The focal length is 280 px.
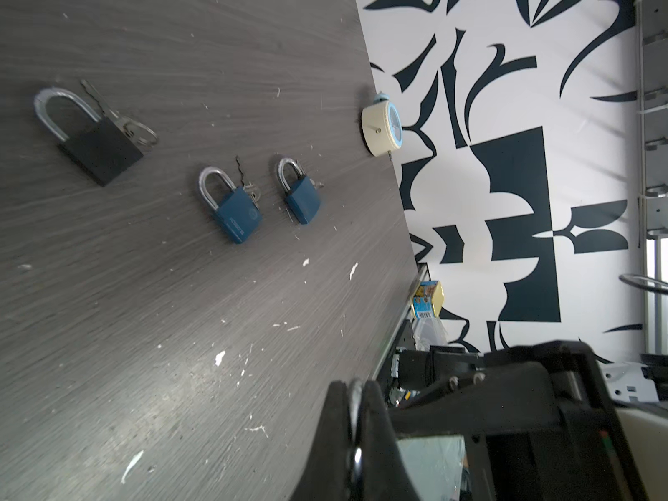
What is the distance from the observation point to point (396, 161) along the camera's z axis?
68.0cm

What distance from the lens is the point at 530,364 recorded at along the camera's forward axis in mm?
108

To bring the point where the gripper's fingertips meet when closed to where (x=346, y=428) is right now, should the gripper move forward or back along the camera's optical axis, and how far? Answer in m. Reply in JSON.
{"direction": "back", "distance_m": 0.022}

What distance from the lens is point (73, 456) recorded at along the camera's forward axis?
168mm

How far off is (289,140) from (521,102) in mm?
483

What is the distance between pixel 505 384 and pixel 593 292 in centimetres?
69.0

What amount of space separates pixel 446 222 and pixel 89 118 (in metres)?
0.658

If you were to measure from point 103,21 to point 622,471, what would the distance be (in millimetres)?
348

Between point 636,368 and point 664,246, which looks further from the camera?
point 664,246

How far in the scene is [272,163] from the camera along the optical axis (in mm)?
313

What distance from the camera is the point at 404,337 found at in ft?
1.793

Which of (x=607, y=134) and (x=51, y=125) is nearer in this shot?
(x=51, y=125)

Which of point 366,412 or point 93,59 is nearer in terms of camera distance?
point 366,412

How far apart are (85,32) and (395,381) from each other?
54.9 centimetres

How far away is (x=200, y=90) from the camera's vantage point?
246mm

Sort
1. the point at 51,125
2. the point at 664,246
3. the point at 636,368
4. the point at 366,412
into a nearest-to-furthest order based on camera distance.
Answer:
the point at 366,412 → the point at 51,125 → the point at 636,368 → the point at 664,246

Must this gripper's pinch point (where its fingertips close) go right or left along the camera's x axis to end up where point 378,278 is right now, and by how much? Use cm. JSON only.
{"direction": "right", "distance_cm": 7.9}

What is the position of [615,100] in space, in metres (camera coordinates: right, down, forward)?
(0.496, -0.247, 0.454)

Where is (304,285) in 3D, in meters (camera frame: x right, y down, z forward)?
(-0.034, 0.038, 0.337)

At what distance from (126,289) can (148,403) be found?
2.89 inches

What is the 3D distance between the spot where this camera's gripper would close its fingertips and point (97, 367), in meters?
0.168

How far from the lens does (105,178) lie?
0.588 ft

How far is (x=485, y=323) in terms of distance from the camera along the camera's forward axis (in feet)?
2.393

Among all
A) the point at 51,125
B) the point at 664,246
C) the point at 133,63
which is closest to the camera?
the point at 51,125

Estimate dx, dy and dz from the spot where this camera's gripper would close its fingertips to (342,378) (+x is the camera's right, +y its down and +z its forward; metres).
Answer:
(0.008, 0.113, 0.288)

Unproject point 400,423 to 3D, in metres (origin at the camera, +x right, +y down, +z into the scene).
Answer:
(0.025, 0.060, 0.105)

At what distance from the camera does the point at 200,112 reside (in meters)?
0.245
